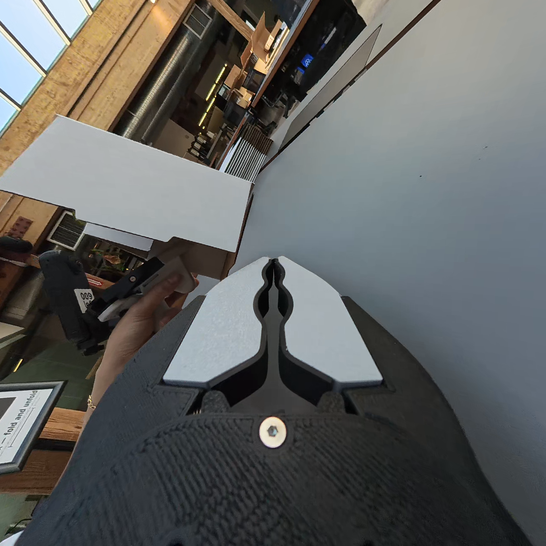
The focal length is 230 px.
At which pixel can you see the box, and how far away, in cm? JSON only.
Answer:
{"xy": [133, 183], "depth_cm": 11.4}

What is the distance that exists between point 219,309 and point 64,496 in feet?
0.185

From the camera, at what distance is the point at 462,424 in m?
0.084

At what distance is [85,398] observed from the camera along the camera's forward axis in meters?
3.738

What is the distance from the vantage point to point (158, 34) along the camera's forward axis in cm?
498.4

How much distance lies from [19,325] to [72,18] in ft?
19.323

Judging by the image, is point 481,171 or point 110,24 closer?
point 481,171

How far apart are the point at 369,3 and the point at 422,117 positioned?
4784 mm

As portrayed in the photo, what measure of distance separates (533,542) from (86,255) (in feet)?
20.433

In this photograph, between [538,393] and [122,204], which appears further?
[122,204]

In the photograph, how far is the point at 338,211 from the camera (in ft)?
0.705

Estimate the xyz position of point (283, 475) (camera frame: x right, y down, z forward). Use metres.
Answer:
(0.002, 0.039, 0.044)

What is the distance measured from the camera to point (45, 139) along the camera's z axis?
0.109m

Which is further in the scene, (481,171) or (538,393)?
(481,171)

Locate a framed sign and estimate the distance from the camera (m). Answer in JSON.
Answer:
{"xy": [20, 425], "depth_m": 0.536}

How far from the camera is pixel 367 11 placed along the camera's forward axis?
10.027 feet

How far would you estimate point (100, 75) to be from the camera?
14.945 ft

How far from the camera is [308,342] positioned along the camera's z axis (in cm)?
7.5

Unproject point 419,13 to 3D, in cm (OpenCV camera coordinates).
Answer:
(16.4, -29.0, 25.6)
